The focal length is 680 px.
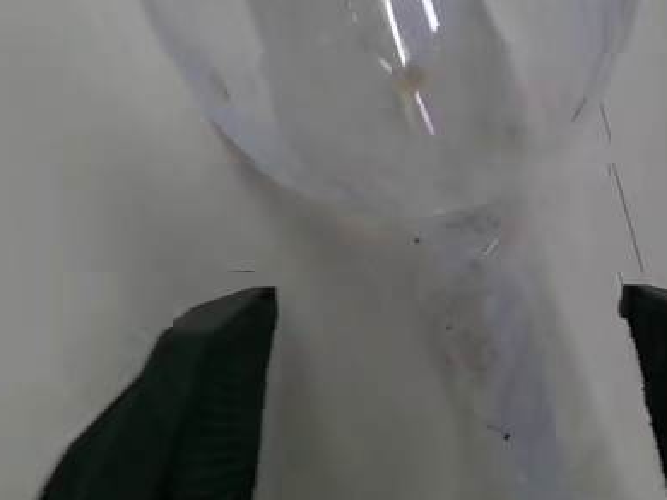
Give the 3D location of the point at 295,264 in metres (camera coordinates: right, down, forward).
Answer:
(-0.007, 0.003, 0.116)

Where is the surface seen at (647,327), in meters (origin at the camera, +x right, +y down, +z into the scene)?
(0.042, 0.010, 0.087)

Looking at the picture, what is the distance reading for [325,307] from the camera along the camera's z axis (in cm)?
11.5

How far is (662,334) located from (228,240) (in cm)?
7.0

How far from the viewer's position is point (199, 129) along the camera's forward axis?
11.5 cm

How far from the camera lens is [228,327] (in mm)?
80

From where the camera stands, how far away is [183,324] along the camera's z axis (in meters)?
0.08

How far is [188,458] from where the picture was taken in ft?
0.21

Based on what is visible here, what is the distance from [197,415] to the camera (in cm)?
6.8

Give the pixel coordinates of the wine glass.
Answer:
[411,57]

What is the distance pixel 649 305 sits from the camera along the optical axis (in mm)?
87

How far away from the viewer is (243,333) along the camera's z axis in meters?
0.08
